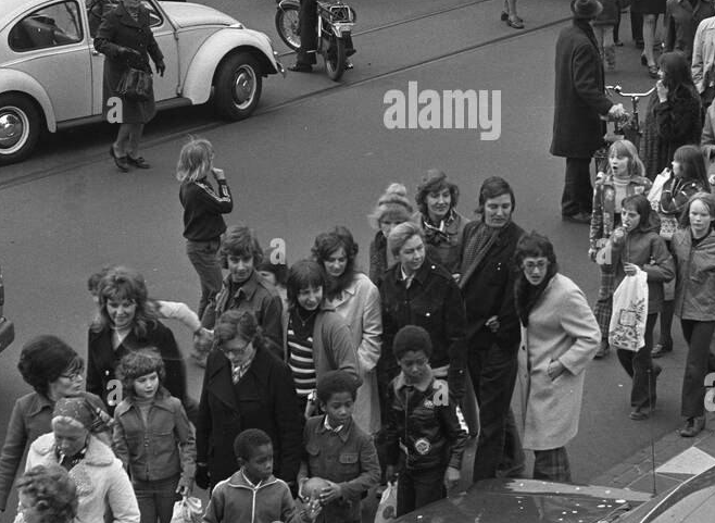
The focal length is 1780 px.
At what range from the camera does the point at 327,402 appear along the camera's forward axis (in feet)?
27.5

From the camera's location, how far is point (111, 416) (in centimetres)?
867

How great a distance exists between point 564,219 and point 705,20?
218 centimetres

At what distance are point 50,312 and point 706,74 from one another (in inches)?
222

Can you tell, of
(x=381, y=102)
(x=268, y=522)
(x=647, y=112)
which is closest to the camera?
(x=268, y=522)

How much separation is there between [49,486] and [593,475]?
402cm

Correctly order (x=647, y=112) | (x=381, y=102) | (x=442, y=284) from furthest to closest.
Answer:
(x=381, y=102), (x=647, y=112), (x=442, y=284)

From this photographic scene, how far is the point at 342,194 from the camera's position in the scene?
48.5ft

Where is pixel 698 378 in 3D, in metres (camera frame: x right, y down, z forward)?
(2.07, 0.72, 10.82)

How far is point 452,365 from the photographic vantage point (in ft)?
31.1

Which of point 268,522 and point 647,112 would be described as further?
point 647,112

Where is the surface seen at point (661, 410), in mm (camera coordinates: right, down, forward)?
(1903, 933, 11156)

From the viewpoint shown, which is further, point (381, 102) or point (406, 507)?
point (381, 102)

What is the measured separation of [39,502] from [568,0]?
586 inches

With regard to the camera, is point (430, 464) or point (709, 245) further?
point (709, 245)

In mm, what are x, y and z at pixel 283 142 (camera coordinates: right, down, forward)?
(-672, -1070, 16109)

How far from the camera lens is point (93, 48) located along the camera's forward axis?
15.4 metres

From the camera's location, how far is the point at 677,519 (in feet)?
23.5

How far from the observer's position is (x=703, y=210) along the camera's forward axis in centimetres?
1086

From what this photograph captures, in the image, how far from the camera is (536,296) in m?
9.46

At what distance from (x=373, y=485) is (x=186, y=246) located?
4223 millimetres

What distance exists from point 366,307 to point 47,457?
6.78ft

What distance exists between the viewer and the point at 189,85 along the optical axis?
16.3 meters
